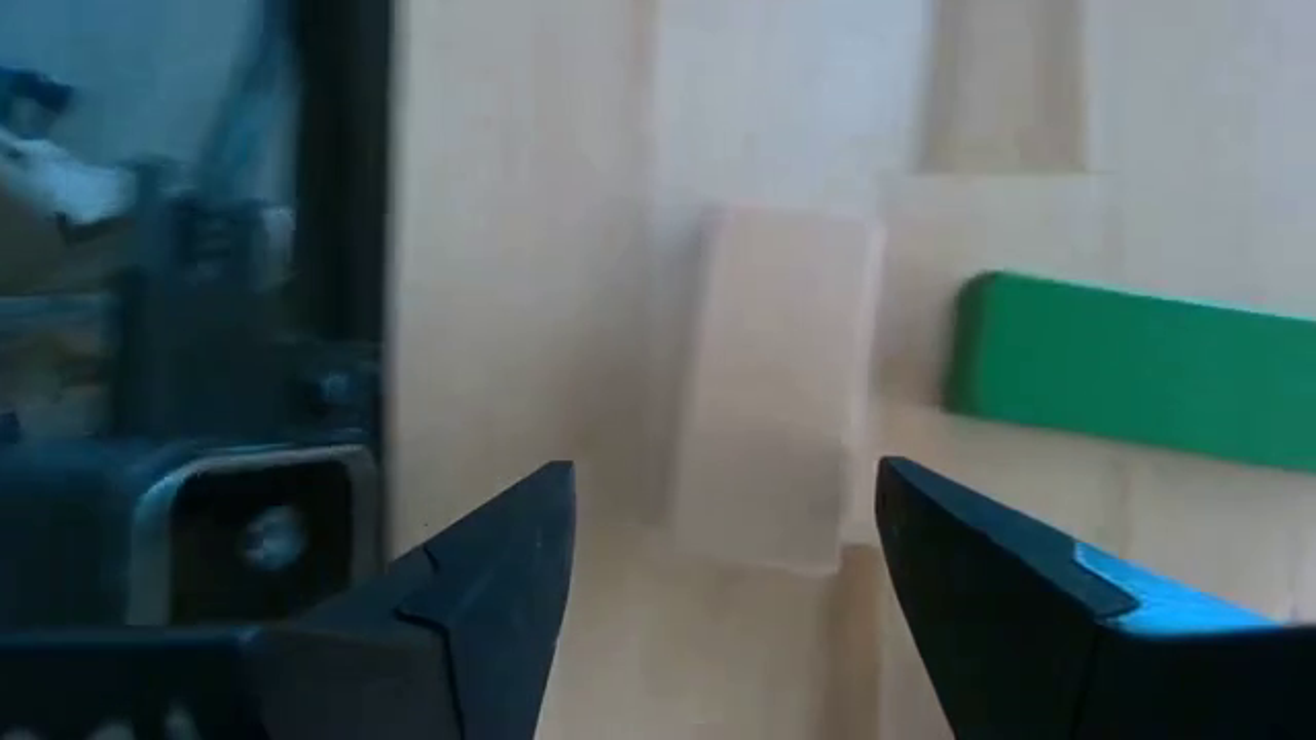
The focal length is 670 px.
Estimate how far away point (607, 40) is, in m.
0.130
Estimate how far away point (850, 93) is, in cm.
12.6
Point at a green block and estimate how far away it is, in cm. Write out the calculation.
Location: (1084, 358)
Endpoints: (1127, 441), (1150, 297)
Size in the image = √((1150 − 1127)² + (441 − 297)²) = 146 px
Real size ≈ 2.4 cm
Depth = focal length × real size / size in the image = 670 × 2.4 / 146 = 11.0 cm
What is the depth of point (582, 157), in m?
0.129
